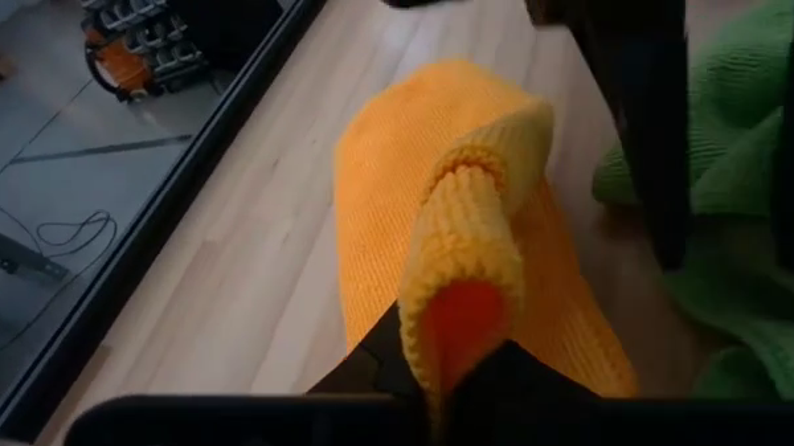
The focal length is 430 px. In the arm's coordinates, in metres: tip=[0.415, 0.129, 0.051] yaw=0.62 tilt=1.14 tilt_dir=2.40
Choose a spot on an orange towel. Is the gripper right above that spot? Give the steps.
Orange towel: pixel (469, 252)
Where the gripper would land: (488, 396)
Gap right in the image: about 0.020 m (as if seen from straight overhead; perspective puts the point's pixel left of the landing spot)
Gap up in the image: about -0.018 m (as if seen from straight overhead; perspective puts the point's pixel above the landing spot)
Image right, in the arm's axes = (cos(yaw), sin(yaw)) = (cos(0.62), sin(0.62)) = (0.814, 0.581)
Image up, in the arm's axes = (-sin(yaw), cos(yaw)) = (-0.581, 0.814)
Move = gap right * image right + gap up * image up = 0.020 * (0.814, 0.581) + (-0.018) * (-0.581, 0.814) = (0.027, -0.003) m
Goal = tip + move = (0.415, 0.129) + (0.027, -0.003) = (0.442, 0.126) m
Length of the move = sqrt(0.027^2 + (-0.003)^2) = 0.027 m
Lined up (within 0.02 m)? 0.027 >= 0.02, so no
